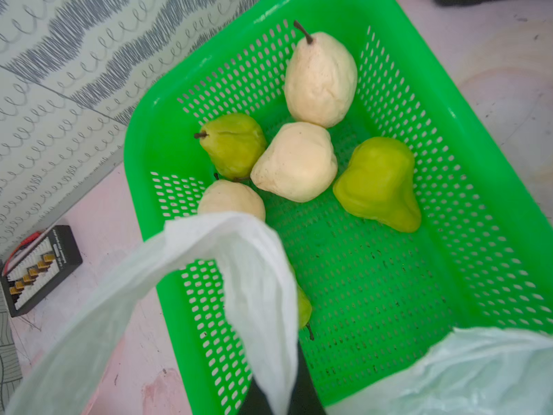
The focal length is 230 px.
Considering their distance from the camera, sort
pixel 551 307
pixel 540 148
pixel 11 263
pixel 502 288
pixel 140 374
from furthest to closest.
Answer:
pixel 11 263 → pixel 140 374 → pixel 540 148 → pixel 502 288 → pixel 551 307

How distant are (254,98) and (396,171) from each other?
0.169 meters

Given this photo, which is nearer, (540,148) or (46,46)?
(540,148)

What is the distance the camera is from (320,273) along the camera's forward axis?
0.849 feet

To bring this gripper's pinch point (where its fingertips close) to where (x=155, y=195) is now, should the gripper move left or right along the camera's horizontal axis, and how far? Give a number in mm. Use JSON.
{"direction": "left", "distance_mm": 124}

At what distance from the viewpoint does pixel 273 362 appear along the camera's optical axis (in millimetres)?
73

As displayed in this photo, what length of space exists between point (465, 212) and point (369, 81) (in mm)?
140

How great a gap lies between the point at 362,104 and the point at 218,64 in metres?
0.155

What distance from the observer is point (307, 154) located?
0.696ft

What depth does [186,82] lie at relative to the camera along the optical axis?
229mm

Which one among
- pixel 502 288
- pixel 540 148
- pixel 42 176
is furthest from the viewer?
pixel 42 176

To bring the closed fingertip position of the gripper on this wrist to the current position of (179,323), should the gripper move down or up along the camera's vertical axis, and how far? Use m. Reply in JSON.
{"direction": "down", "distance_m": 0.046}

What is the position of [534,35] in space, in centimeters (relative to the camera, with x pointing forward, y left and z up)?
(21.8, -25.3, 15.8)

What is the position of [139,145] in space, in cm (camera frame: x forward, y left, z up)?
(24.1, 14.0, 6.0)

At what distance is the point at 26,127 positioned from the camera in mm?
290

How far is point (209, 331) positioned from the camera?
0.221m

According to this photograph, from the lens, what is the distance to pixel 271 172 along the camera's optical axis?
0.734ft

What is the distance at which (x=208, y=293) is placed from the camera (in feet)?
0.771

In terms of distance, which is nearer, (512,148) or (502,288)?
(502,288)

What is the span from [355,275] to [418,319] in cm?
7.0

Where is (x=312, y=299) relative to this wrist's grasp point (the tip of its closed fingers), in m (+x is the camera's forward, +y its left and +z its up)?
(0.163, -0.038, -0.046)

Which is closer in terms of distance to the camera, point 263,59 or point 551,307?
point 551,307

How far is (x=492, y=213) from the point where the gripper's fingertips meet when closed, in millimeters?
157

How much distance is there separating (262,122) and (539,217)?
0.827 feet

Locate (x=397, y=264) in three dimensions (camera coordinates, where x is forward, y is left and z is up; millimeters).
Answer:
(238, -125, -54)

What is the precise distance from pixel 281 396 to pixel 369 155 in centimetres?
17.9

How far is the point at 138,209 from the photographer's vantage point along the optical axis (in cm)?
22.8
